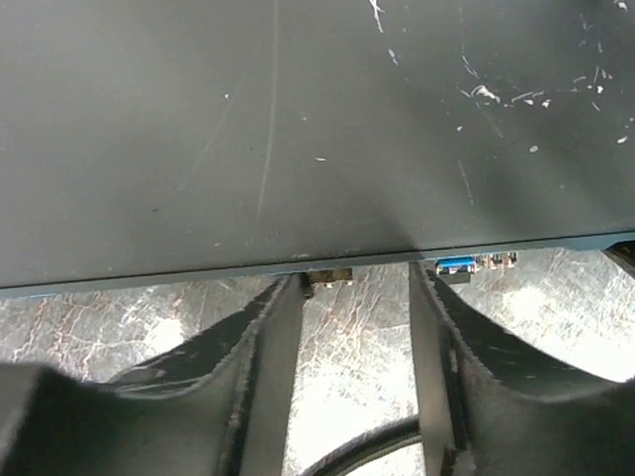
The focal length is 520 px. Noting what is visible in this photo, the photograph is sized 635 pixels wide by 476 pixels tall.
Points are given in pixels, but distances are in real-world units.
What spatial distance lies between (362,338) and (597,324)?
0.100m

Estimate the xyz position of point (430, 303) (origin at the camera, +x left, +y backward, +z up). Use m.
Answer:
(-0.025, -0.111, -0.014)

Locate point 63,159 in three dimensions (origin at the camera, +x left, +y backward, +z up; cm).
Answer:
(6.0, -12.7, 1.9)

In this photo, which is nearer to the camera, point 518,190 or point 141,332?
point 518,190

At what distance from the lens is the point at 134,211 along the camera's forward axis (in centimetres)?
13.0

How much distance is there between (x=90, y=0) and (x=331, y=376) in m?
0.138

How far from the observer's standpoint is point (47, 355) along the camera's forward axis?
0.172 m

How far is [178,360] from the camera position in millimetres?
83

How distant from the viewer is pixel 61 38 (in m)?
0.124

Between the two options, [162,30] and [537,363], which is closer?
[537,363]

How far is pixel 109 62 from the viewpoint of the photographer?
0.126 meters

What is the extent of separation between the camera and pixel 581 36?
0.480 ft

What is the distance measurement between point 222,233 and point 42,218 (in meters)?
0.042

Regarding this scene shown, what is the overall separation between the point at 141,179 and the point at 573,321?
17.1 centimetres

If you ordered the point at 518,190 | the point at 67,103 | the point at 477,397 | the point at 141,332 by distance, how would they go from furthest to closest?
the point at 141,332, the point at 518,190, the point at 67,103, the point at 477,397

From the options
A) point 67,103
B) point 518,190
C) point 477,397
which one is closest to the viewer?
point 477,397

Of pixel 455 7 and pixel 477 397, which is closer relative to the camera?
pixel 477 397

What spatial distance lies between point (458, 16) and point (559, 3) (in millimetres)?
34

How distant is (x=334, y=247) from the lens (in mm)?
140

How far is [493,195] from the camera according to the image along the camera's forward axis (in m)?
0.146

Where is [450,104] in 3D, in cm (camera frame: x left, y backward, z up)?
(-3.8, -14.1, 3.8)

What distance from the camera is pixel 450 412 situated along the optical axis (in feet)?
0.269
